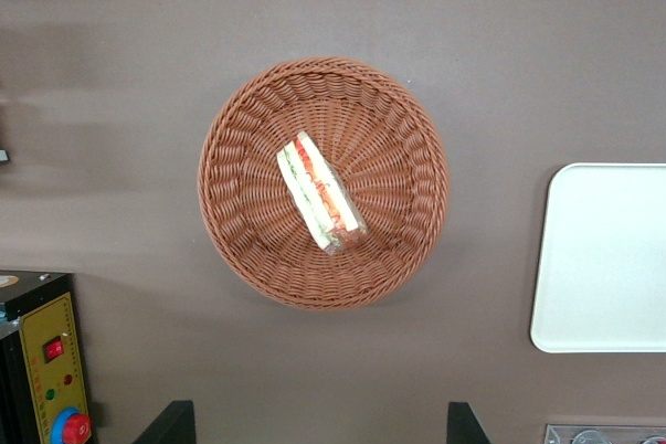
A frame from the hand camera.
### Vertically, in the tool's frame, how far is it from the tool tip's line to the basket seen at [238, 166] (mm)? Leave out the unit. Count up as positive.
+119

### Shift needed to aim at the sandwich seen at [319, 191], excluding any forward motion (mm)? Leave out the unit. Positive means right and up.
-26, +86

### Could you estimate how far the sandwich seen at [319, 191] is from the camera (mm)? Leave out the unit.
464

### At what distance from the camera does the basket seen at [238, 166] appear (mm)? Leave out the unit.
535

### Which direction and how far sideways to align the fingertips with the basket seen at [238, 166] (mm)? Leave out the unit. Use signs: + is right.
-134

